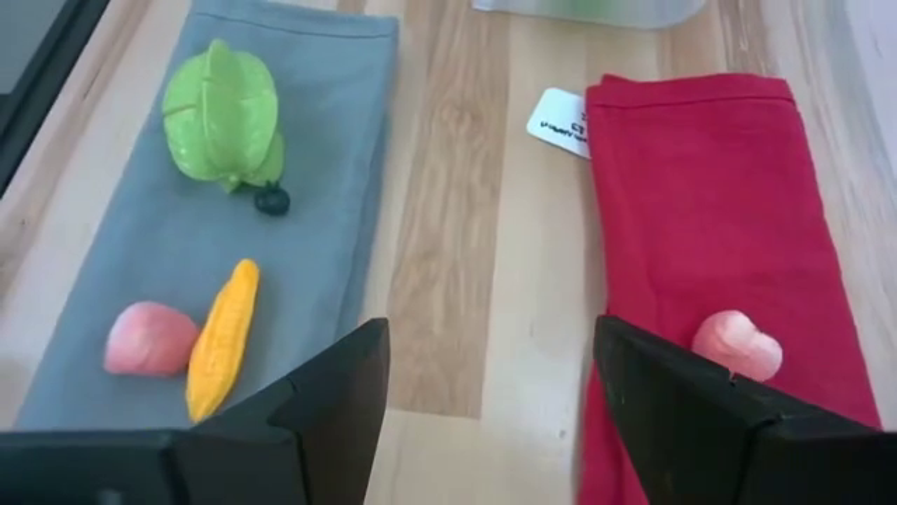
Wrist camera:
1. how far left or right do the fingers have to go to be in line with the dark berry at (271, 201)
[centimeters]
Left 9.2 centimeters.
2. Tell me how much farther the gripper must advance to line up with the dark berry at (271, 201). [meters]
0.105 meters.
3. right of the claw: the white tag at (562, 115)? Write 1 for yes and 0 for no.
1
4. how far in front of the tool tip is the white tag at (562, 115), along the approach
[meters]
0.164 meters.
